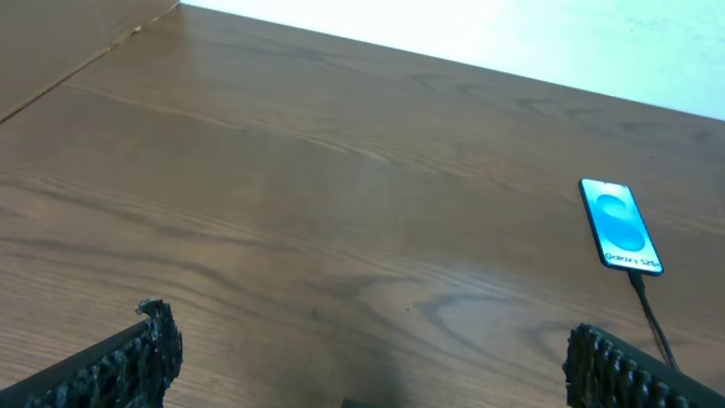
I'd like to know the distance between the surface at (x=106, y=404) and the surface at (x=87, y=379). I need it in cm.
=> Best guess: 1.1 centimetres.
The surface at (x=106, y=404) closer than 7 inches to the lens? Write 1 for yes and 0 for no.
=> 1
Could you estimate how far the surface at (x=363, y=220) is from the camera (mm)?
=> The surface at (x=363, y=220) sits about 500 millimetres away.
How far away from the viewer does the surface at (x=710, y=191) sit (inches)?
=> About 24.1 inches from the camera.
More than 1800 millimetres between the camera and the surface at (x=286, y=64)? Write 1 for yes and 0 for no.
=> 0
